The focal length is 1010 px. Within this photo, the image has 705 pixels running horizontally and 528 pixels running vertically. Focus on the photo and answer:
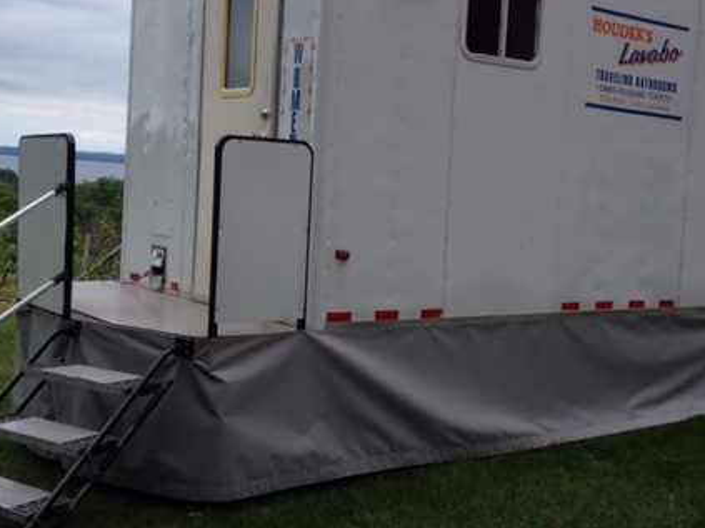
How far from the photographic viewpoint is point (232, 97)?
17.8ft

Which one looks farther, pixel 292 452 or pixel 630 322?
pixel 630 322

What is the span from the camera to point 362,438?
502cm

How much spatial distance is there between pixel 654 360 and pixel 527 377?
1.12 meters

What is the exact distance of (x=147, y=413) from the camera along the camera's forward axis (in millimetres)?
4337

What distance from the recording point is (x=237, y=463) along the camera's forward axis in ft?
14.9

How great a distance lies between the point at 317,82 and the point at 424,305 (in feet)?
4.22

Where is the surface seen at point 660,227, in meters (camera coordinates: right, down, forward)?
(1.93, -0.23, 6.22)

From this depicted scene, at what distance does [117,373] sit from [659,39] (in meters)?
3.79

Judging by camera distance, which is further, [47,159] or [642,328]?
[642,328]

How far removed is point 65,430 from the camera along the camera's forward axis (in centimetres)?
443

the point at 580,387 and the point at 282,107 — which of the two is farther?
the point at 580,387

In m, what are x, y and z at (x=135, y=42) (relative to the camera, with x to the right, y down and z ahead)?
(-1.34, -1.37, 6.24)

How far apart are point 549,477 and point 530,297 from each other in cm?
102

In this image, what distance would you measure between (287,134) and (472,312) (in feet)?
4.57

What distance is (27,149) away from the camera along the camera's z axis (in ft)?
16.9

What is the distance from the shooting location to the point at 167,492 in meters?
4.62

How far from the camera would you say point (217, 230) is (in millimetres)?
4350

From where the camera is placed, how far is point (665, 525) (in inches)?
179

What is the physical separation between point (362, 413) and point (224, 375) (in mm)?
828

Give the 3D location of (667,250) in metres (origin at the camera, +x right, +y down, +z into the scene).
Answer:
(1.99, -0.08, 6.28)
